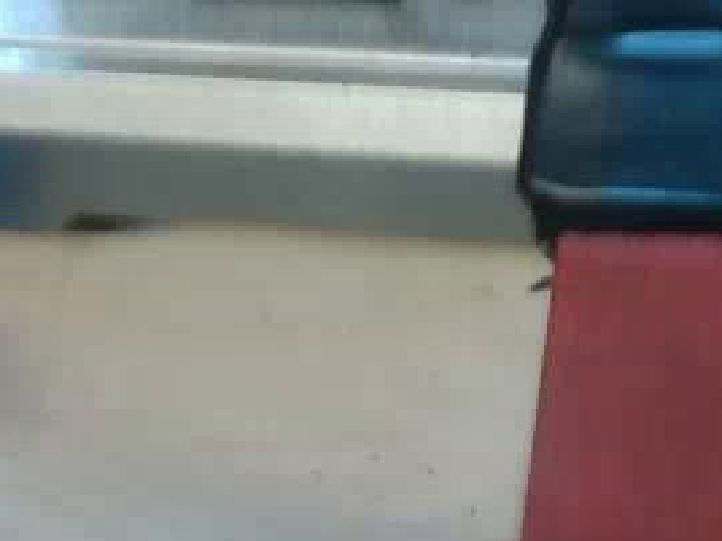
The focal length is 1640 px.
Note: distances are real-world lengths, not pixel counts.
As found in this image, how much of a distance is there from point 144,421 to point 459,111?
97 mm

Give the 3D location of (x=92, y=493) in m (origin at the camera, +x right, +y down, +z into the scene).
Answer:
(-0.051, 0.043, 0.317)

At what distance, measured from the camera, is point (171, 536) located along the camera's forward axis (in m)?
0.310

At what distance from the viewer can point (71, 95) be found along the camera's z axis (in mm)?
282

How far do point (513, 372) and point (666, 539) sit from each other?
0.558 ft

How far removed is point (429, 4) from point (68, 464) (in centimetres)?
11.8

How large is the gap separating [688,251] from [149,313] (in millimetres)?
197

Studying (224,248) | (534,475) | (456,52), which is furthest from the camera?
(224,248)

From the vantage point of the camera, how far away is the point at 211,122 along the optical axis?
27.5 centimetres

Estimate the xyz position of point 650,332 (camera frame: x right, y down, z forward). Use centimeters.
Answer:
(2.4, 0.5, 14.0)

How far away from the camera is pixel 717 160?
0.463 ft

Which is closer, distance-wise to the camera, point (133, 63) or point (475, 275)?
point (133, 63)

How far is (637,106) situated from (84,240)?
0.206 metres

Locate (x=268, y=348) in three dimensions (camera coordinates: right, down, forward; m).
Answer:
(-0.018, 0.015, 0.317)

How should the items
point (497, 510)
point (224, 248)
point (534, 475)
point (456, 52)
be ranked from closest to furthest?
point (534, 475)
point (456, 52)
point (497, 510)
point (224, 248)

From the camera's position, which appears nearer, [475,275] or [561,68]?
[561,68]

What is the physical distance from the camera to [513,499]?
0.974 feet

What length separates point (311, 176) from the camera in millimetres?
278

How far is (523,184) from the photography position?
146mm

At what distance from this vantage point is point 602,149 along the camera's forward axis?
5.66 inches

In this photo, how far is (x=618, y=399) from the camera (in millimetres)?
138

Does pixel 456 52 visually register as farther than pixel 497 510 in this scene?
No
